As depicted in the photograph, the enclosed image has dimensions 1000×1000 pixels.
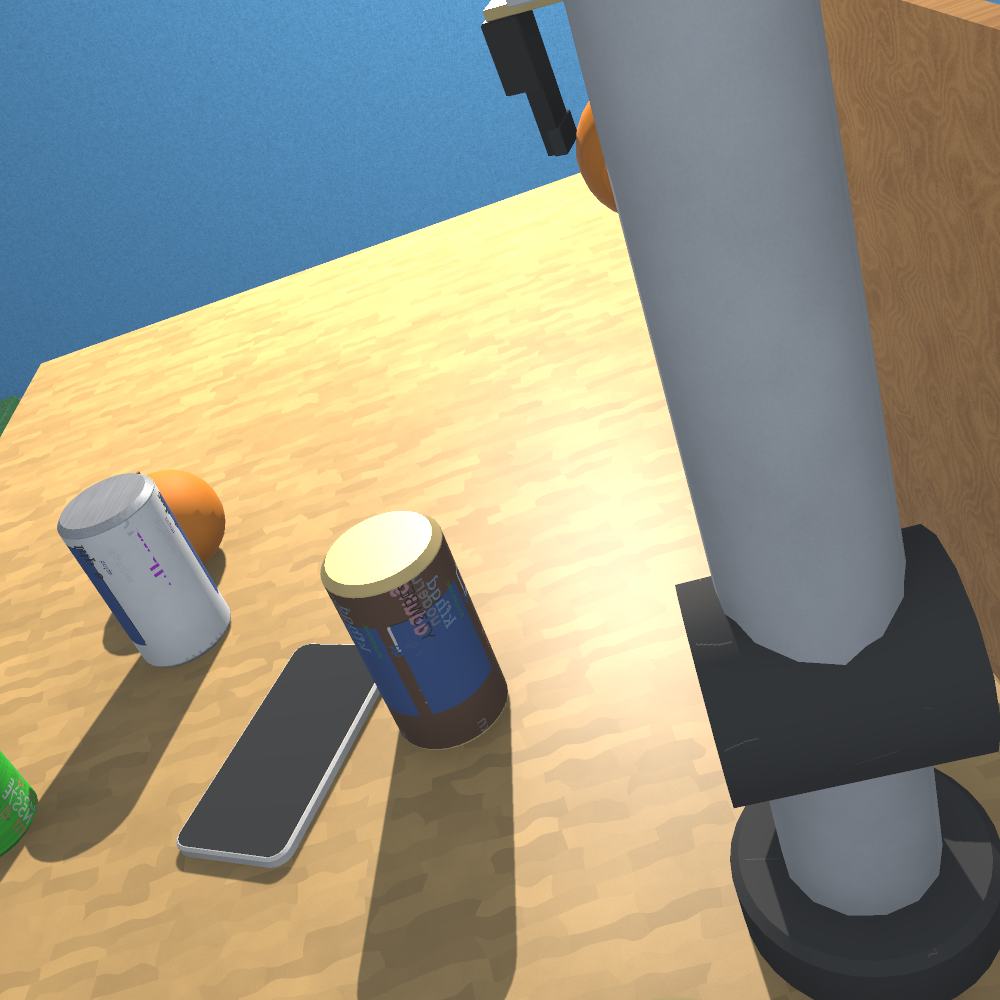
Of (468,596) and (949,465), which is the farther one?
(949,465)

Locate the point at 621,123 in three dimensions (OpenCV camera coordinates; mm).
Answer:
(30, -94, 264)

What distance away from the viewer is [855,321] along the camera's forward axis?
28.6cm

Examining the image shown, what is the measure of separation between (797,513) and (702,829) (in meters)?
0.240

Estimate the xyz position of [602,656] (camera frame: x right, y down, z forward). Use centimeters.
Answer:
(5.8, 8.9, 60.1)

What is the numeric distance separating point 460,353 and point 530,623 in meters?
0.398

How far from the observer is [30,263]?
11.743 feet

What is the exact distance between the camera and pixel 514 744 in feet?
1.864

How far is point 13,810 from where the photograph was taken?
61.6cm

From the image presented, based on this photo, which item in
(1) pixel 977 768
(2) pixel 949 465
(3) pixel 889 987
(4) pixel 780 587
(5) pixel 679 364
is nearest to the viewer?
(5) pixel 679 364

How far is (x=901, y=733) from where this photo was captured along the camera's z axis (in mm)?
328

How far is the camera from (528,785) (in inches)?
21.36

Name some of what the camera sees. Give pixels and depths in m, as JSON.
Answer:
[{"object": "phone", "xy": [283, 760], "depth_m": 0.600}]

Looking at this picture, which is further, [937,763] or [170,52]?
[170,52]

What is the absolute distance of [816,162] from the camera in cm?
26.3

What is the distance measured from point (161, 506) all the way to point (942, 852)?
0.493m

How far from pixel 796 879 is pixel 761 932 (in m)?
0.024

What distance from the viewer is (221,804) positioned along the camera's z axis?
58.7 cm
